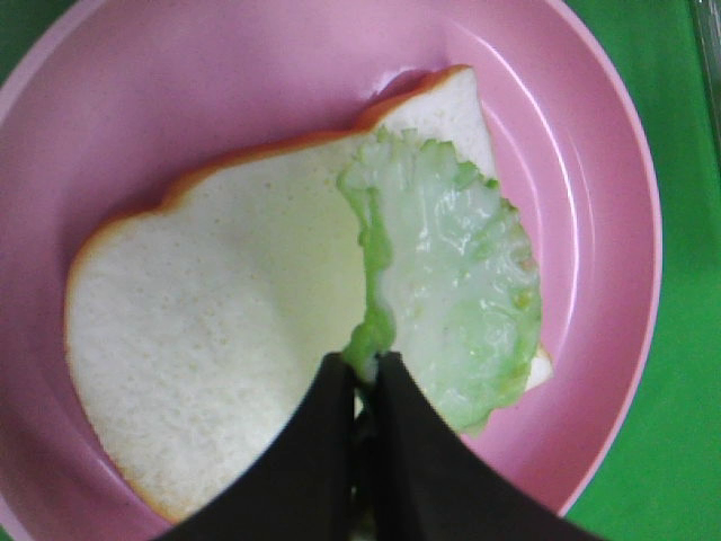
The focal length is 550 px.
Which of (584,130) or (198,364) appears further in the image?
(584,130)

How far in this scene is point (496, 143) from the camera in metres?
0.187

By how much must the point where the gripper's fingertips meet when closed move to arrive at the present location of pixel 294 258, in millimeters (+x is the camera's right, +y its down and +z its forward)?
(-17, -28, 25)

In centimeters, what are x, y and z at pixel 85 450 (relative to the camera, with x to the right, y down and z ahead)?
(-7.3, 5.5, 15.1)

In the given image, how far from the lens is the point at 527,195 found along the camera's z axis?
0.644 feet

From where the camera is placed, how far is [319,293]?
5.92 inches

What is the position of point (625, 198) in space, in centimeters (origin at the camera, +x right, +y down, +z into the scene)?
(9.1, -1.6, 19.1)

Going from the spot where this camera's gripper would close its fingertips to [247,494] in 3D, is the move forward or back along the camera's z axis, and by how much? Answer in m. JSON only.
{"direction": "back", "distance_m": 0.052}

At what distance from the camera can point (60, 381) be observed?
5.70 inches

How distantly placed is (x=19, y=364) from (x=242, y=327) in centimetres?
5.3

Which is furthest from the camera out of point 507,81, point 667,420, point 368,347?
point 667,420

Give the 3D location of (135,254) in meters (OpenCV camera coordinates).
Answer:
(-0.055, 0.002, 0.137)

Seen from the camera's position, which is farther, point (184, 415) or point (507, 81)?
point (507, 81)

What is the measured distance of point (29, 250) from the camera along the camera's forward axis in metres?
0.136

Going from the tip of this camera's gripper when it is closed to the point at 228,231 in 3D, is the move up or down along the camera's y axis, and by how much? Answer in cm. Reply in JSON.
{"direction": "up", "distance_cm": 3.5}

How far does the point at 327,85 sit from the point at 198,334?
81 mm

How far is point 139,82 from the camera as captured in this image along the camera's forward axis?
143mm

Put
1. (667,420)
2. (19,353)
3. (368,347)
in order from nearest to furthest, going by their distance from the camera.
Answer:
(368,347) < (19,353) < (667,420)

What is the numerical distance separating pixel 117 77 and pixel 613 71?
5.58 inches

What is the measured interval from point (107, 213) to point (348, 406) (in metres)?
0.090

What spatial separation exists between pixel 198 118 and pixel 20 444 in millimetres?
93

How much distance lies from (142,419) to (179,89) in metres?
0.087

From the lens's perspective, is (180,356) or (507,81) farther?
(507,81)

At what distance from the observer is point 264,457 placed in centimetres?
7.9

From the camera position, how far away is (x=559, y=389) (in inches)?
8.22

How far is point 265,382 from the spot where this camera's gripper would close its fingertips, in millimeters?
40

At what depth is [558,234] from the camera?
0.203 m
